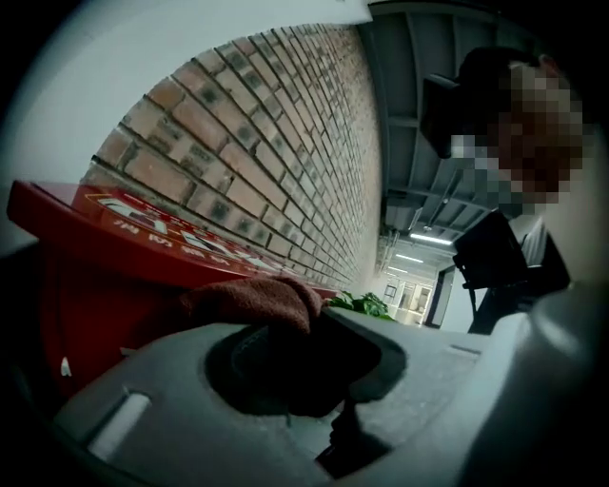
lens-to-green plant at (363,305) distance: 640 mm
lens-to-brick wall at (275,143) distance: 344 mm
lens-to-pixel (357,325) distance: 67 mm
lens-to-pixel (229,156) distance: 259 mm
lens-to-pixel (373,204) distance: 2036 mm
